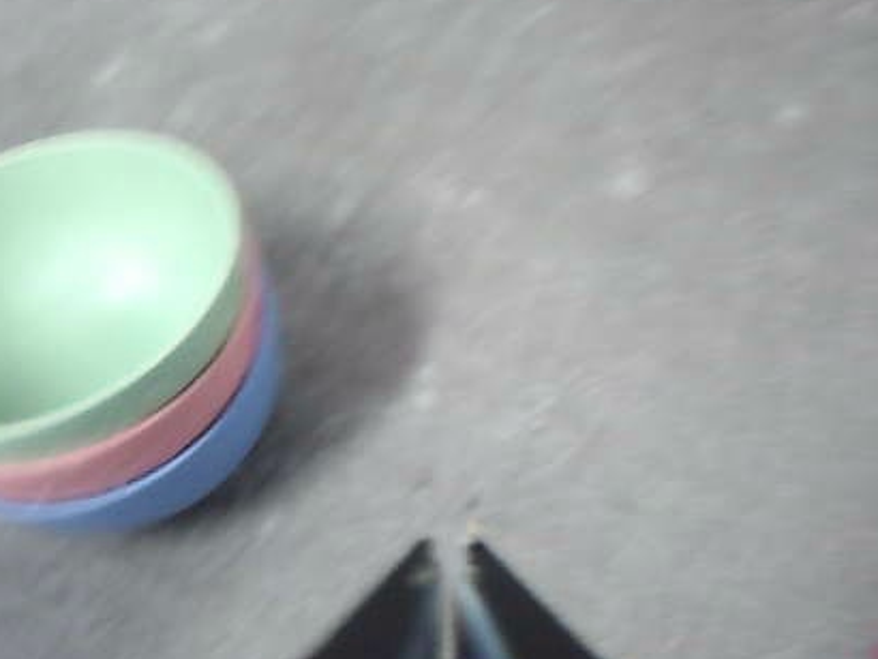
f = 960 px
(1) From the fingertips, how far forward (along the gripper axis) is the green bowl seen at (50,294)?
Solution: That'd be 28.8 cm.
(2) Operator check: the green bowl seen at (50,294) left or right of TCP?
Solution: My answer: left.
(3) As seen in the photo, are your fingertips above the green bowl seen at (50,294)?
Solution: No.
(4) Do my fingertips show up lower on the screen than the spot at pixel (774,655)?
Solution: No.
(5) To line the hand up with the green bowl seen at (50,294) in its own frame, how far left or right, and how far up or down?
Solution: The gripper should go 17.2 cm left and 4.6 cm down.
